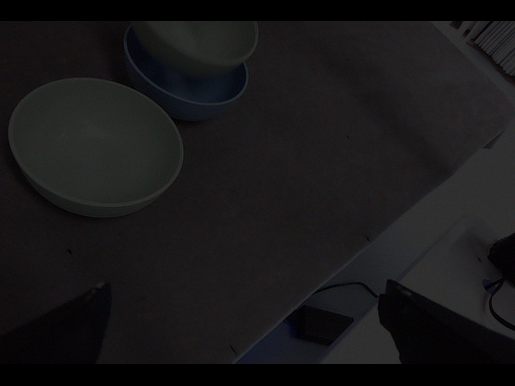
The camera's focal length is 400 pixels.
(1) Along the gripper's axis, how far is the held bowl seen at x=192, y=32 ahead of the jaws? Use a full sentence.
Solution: The remaining forward travel before the fingers are even with the held bowl seen at x=192, y=32 is 410 millimeters.
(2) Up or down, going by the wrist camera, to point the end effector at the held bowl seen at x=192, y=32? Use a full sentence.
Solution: Per the wrist feed, pointing the jaws at the held bowl seen at x=192, y=32 needs a move up.
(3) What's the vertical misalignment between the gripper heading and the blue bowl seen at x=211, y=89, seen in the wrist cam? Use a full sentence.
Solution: The TCP, moving up or down in the tool frame to center on the blue bowl seen at x=211, y=89, needs to go 43 millimeters up.
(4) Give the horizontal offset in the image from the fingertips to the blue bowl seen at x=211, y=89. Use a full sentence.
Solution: The arm's lateral step to align the jaws with the blue bowl seen at x=211, y=89 is 44 millimeters to the left.
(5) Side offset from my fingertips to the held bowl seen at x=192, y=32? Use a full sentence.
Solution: Seen from the wrist camera, the held bowl seen at x=192, y=32 is offset from the fingertips by 65 millimeters to the left.
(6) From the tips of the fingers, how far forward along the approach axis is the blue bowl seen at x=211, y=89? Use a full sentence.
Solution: The along-axis distance from the fingertips to the blue bowl seen at x=211, y=89 works out to 396 millimeters.
